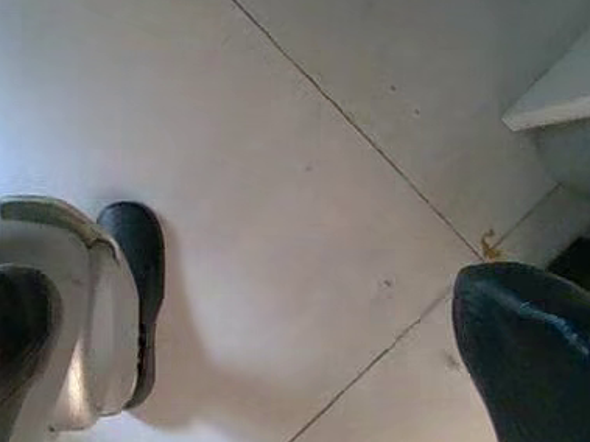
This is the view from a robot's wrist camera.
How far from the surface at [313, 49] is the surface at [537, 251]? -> Around 300mm, point to point.
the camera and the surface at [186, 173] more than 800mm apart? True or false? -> False.
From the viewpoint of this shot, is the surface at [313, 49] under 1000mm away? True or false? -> True.
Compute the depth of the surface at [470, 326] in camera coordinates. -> About 100mm from the camera.
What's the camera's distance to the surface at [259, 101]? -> 607mm.
